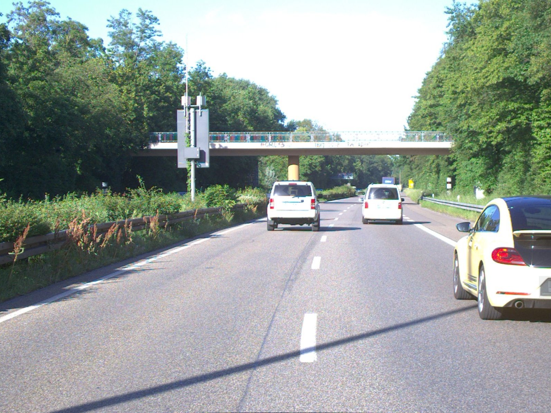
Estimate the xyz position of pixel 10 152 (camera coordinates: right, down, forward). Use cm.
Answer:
(-1461, -294, 6514)

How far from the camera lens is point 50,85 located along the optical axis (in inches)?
2987

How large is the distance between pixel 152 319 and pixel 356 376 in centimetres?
429

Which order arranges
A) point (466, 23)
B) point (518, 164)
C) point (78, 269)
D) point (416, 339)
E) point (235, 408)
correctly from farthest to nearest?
1. point (518, 164)
2. point (466, 23)
3. point (78, 269)
4. point (416, 339)
5. point (235, 408)

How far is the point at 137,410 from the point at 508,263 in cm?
579

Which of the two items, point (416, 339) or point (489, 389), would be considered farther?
point (416, 339)

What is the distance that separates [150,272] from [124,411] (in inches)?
480

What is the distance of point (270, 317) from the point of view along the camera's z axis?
13.8 m

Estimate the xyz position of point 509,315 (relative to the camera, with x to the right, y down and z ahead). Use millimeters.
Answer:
(2501, 1155, 12623)

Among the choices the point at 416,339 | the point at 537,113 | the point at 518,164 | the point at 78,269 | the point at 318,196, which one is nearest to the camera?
the point at 416,339

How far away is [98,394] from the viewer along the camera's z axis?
867cm

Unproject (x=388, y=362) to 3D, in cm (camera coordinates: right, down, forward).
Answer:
(100, 137, 1044)

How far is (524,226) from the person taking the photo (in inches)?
510

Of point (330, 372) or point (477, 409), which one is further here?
point (330, 372)

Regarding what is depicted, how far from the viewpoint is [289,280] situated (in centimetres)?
1912

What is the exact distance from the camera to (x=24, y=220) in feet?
56.7

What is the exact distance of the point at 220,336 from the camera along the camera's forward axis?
12.1 metres

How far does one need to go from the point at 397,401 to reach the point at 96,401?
217cm

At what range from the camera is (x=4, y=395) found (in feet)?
28.2

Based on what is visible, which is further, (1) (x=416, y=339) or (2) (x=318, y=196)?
(2) (x=318, y=196)

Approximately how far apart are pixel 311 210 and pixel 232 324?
89.6ft

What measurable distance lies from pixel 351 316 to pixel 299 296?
249cm

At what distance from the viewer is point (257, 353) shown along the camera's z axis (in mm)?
10864
